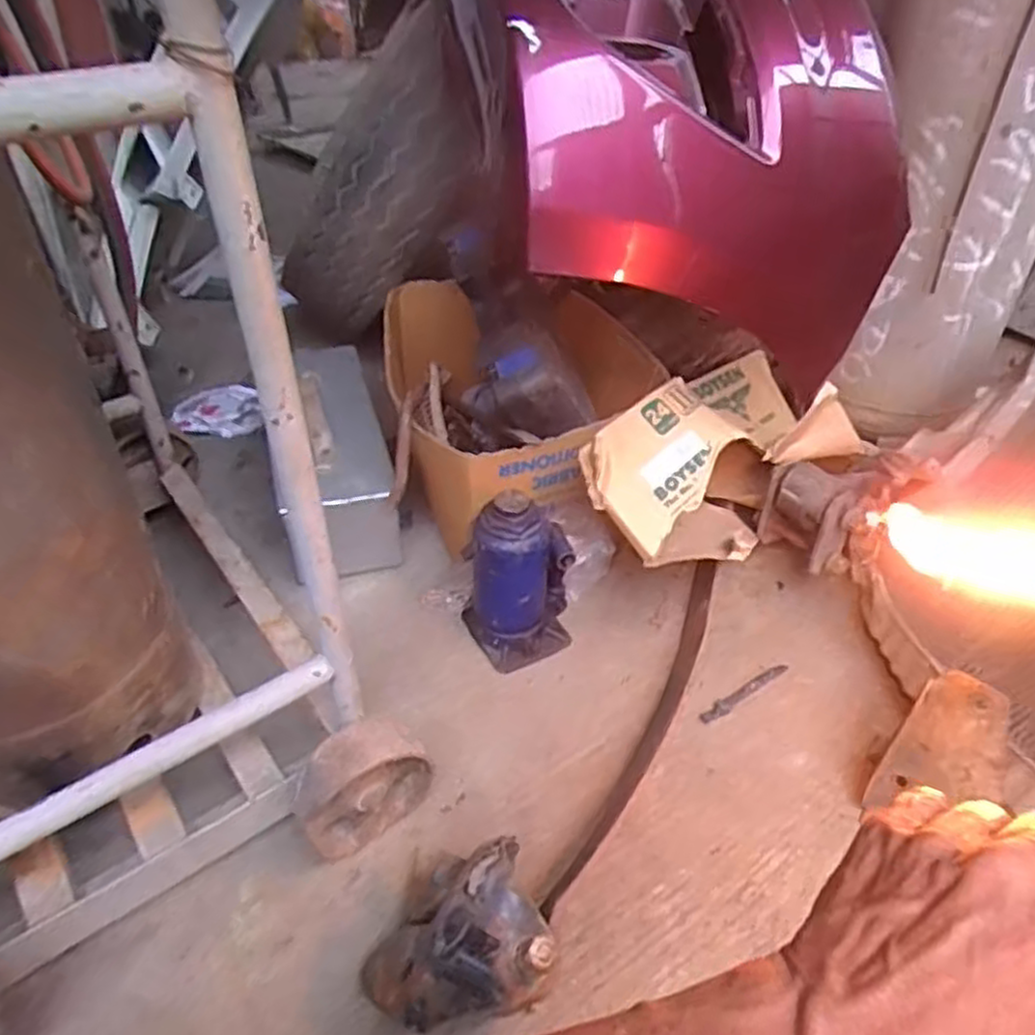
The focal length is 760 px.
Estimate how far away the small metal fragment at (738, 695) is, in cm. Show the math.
Edges: (700, 721), (786, 664)
Real size ≈ 12.6 cm
Apparent size = √((786 - 700)² + (721 - 664)²) = 103 px
Depth = focal length × real size / apparent size = 760 × 12.6 / 103 = 93.0 cm
